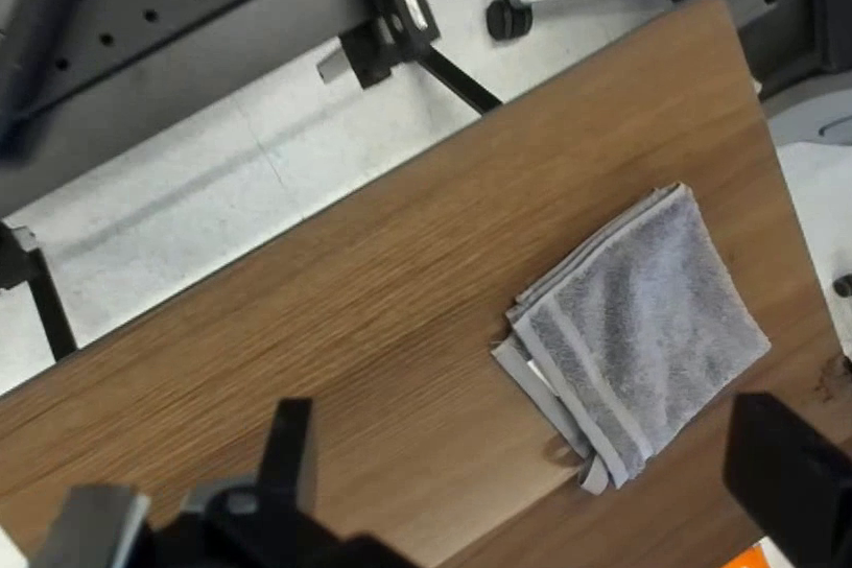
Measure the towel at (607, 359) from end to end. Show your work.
Actual size ~ 19.5 cm
Opposite edges: (538, 406), (729, 277)
Size in the image = sqrt((729 - 538)**2 + (406 - 277)**2) = 230 px
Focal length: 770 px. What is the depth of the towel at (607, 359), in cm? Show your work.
Distance from the camera = focal length * actual size / size in the image = 770 * 19.5 / 230 = 65.3 cm
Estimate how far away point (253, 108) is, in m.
1.251
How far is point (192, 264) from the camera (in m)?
1.278
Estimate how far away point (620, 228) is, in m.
0.610
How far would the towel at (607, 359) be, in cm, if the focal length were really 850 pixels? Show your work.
Distance from the camera = focal length * actual size / size in the image = 850 * 19.5 / 230 = 72.1 cm
